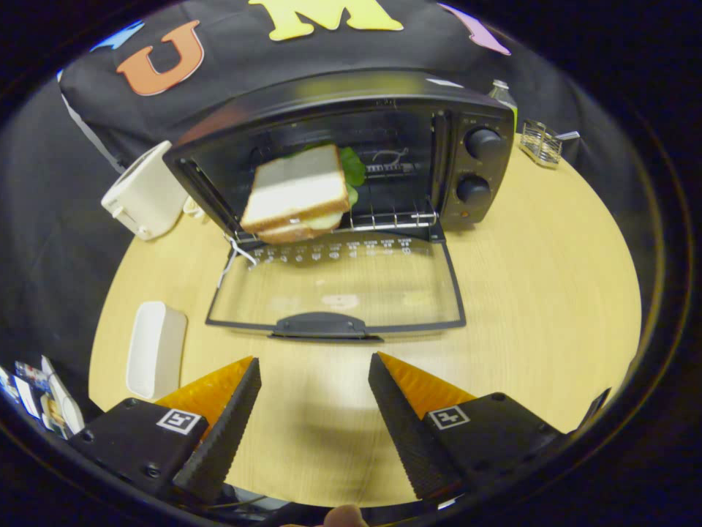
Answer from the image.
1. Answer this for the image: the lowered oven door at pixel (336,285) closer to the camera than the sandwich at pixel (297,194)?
nope
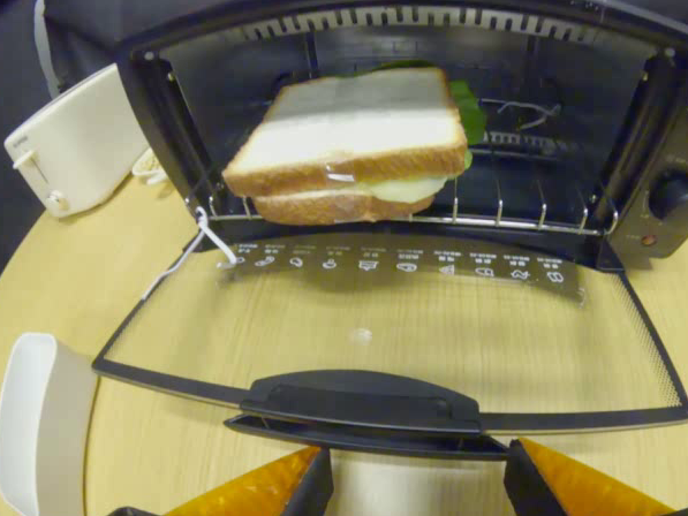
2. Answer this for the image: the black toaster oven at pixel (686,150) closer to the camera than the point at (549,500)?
nope
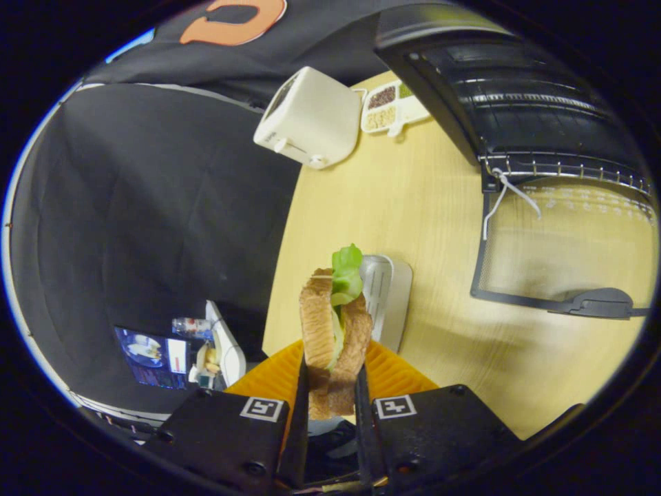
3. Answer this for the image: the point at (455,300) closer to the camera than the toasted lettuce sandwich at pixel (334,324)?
nope
